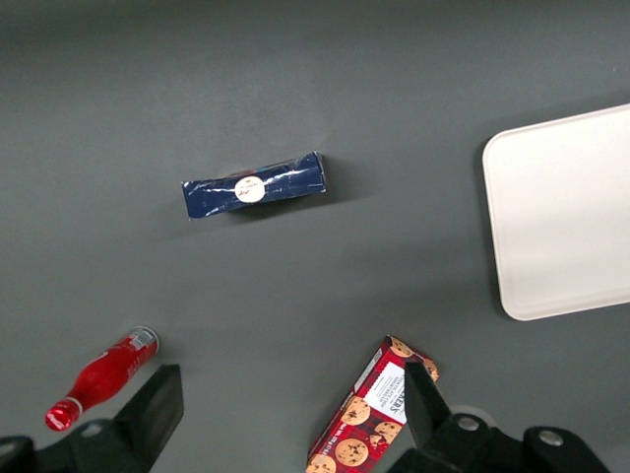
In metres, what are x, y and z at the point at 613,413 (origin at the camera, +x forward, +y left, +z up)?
(0.475, -0.369, -0.214)

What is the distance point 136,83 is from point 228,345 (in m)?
0.320

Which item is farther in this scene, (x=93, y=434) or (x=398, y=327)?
(x=398, y=327)

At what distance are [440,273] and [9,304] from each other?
52.6cm

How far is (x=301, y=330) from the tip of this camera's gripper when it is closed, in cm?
30.6

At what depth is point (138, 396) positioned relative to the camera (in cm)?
12.3

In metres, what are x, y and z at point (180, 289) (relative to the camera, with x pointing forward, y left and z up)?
(0.456, 0.164, -0.057)

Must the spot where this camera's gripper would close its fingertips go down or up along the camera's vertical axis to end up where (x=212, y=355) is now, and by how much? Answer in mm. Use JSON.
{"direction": "down", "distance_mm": 89}

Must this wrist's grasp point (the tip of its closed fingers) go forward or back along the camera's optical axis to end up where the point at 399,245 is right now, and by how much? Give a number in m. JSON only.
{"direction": "forward", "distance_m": 0.277}

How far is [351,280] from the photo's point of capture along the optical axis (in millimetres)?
451

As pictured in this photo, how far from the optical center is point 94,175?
43.1cm

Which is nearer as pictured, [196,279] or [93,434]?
[93,434]

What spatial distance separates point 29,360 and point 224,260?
0.291 m

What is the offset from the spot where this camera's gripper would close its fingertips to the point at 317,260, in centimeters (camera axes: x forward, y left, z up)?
(28.4, -1.2, 3.0)

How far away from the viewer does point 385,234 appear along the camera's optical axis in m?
0.438

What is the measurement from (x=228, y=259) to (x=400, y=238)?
0.657ft

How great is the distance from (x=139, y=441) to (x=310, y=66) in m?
0.380

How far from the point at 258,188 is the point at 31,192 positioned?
0.281 metres

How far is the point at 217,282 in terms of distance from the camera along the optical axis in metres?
0.454

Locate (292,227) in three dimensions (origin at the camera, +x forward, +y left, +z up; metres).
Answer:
(0.438, 0.029, 0.017)

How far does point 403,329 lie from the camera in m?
0.459

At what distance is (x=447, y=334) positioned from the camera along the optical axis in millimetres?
458

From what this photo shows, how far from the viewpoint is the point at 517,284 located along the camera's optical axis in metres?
0.448

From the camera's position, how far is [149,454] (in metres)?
0.120
